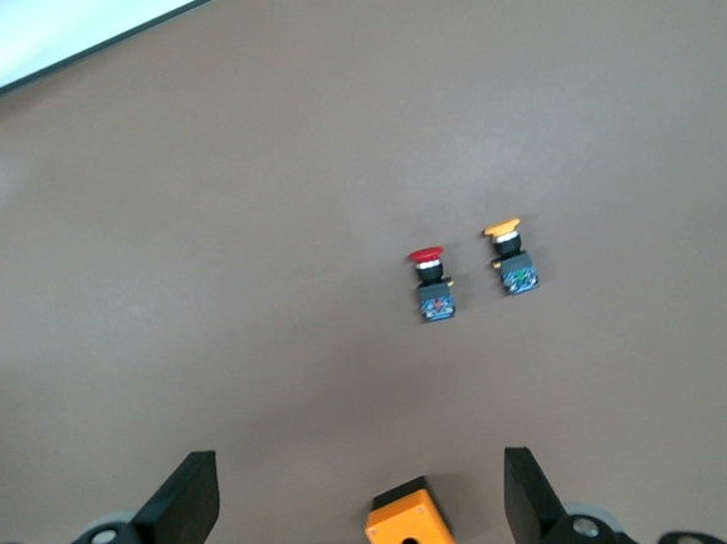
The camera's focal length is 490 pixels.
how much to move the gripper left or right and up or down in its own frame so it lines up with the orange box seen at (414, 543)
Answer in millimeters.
38 right; 270 down

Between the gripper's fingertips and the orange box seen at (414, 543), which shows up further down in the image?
the orange box seen at (414, 543)

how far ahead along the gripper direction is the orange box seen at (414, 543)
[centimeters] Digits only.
33.8

